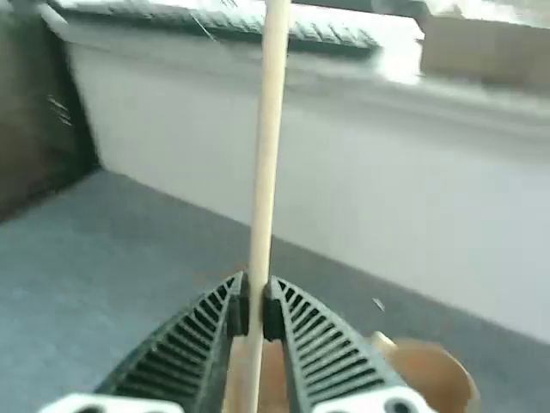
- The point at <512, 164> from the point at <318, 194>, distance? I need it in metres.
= 0.240
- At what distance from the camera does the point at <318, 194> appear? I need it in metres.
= 0.553
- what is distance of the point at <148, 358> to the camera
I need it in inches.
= 3.5
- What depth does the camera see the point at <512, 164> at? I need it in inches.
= 16.2
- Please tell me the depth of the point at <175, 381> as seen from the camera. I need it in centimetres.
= 8.2
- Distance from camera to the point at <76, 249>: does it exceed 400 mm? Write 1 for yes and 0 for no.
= 1
